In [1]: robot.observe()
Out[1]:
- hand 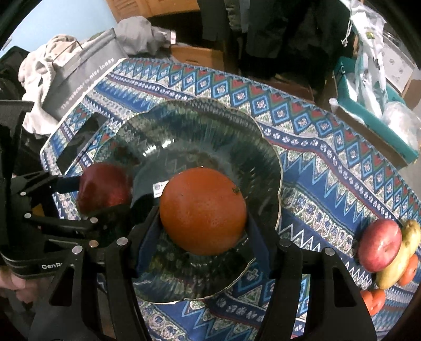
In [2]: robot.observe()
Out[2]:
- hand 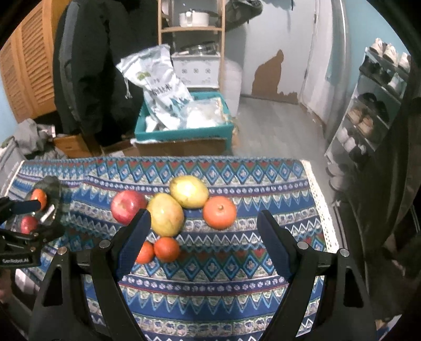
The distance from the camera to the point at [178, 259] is twenty-six centimetres.
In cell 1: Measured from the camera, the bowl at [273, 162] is fourteen centimetres away.
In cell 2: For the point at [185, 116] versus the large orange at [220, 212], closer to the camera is the large orange at [220, 212].
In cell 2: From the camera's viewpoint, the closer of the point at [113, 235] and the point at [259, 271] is the point at [259, 271].
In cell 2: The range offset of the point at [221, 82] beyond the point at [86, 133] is twelve centimetres.
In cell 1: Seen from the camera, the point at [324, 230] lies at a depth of fourteen centimetres.
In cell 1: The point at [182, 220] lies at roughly ten centimetres from the camera.
